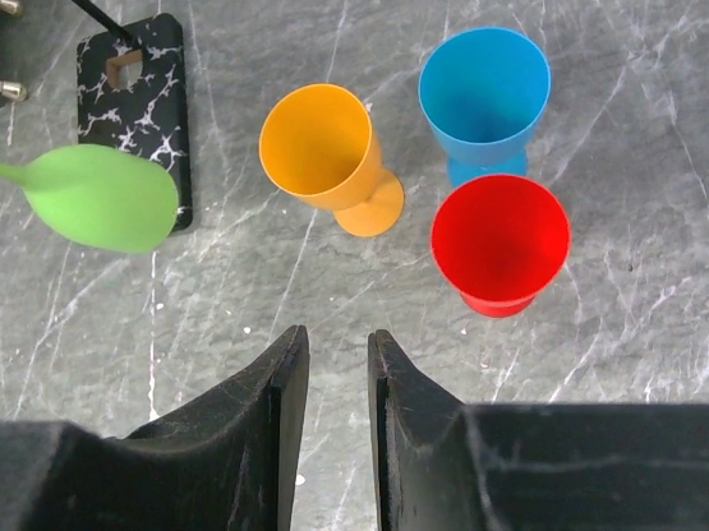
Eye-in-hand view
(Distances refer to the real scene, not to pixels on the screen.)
Input: Any idea how far the spot at <676, 128> is from the spot at <245, 448>?
Output: 0.505 metres
Input: How far away from the viewer does the spot at <0, 294> sit?
Output: 0.624 metres
Input: How far does the spot at <245, 448> lie from the point of view of this shot?
Output: 0.076 metres
